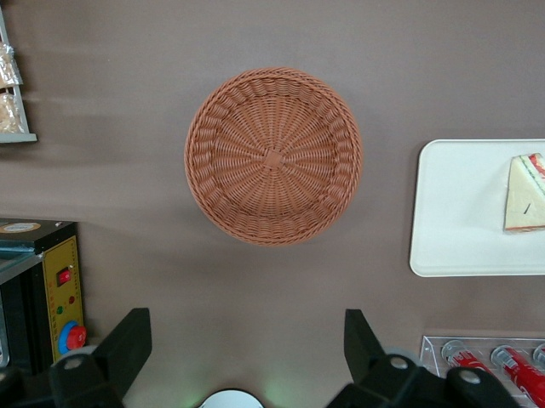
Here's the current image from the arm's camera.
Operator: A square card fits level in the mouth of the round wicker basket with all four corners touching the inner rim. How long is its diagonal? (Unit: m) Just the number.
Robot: 0.28
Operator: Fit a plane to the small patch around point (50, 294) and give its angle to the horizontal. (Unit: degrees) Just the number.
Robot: 87
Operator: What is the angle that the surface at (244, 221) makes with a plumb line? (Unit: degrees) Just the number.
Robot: 43
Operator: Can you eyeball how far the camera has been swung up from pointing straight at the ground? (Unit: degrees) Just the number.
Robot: 12
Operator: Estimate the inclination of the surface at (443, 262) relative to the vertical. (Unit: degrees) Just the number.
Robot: 90
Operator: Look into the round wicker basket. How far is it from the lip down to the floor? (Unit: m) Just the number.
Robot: 0.05
